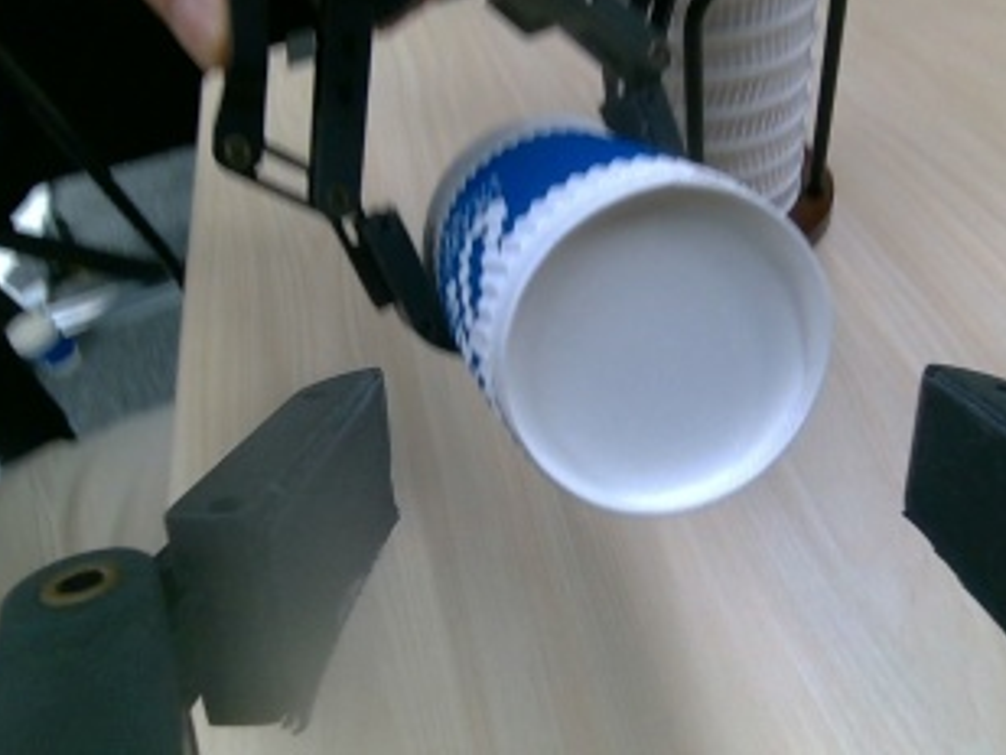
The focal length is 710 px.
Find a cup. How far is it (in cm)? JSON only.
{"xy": [633, 291], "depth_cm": 11.3}
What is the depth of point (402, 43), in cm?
49.5
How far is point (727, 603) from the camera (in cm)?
22.7
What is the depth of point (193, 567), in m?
0.065
